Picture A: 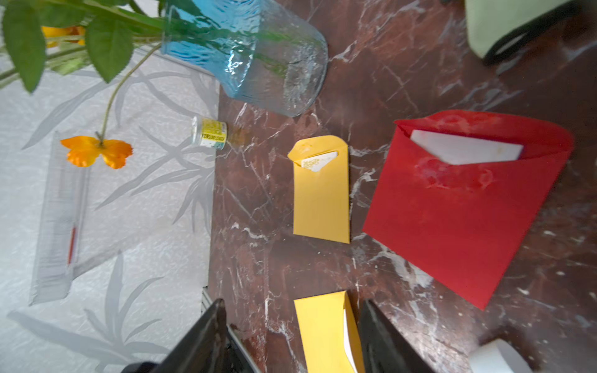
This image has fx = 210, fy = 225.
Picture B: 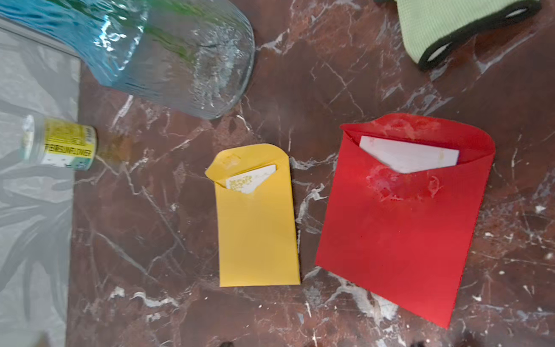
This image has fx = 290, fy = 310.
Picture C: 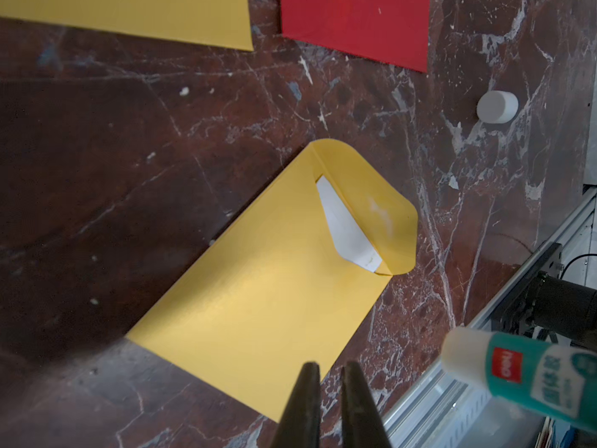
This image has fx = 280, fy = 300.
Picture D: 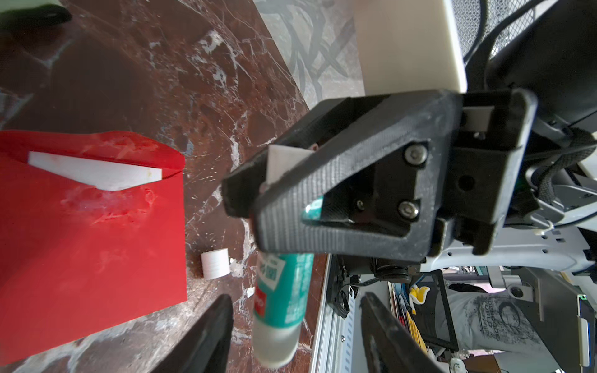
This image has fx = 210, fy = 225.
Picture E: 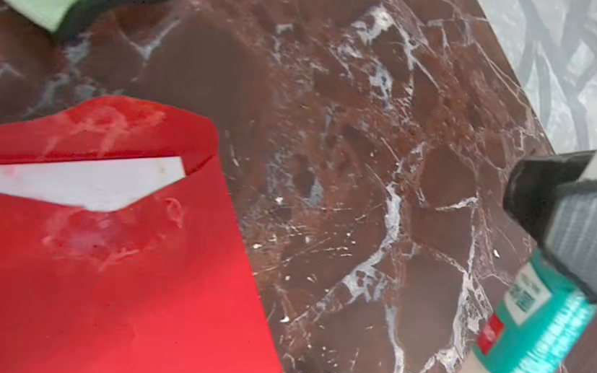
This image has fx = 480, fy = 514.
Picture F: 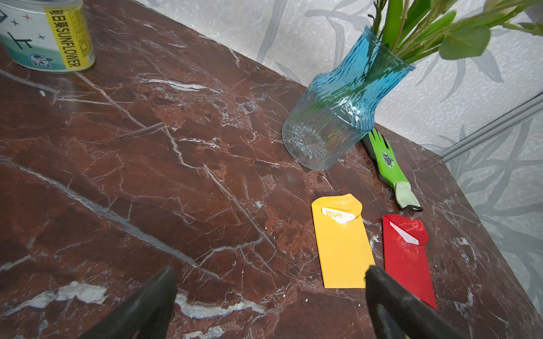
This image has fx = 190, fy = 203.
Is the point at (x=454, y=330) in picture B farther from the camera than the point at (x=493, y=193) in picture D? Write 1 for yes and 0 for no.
1
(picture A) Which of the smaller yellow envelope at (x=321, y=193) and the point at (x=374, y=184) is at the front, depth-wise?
The point at (x=374, y=184)
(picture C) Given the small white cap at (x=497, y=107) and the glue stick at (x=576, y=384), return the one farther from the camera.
The small white cap
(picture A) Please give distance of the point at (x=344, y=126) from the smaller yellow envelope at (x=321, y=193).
87 millimeters
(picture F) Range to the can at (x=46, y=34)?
206 millimeters
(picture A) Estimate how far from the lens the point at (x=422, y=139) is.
187 millimeters
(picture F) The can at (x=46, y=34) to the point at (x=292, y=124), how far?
315 millimeters
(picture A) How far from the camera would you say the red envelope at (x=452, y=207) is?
167 millimeters
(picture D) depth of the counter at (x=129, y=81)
186 millimeters
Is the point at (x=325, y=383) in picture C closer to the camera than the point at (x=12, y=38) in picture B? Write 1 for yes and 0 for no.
1
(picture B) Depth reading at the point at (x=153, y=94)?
300 millimeters
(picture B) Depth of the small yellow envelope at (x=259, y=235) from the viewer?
289 millimeters
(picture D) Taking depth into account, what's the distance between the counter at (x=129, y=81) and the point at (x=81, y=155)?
78 millimeters
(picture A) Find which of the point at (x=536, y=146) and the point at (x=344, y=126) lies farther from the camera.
The point at (x=344, y=126)
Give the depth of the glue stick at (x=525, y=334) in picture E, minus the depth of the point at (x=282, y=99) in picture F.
-321 millimeters
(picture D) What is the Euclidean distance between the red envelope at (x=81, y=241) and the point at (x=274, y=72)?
380 millimeters
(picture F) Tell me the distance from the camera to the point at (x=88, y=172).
198 millimeters
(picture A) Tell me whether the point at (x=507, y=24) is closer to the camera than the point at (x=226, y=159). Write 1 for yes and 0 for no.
1
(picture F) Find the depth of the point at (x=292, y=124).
332 millimeters
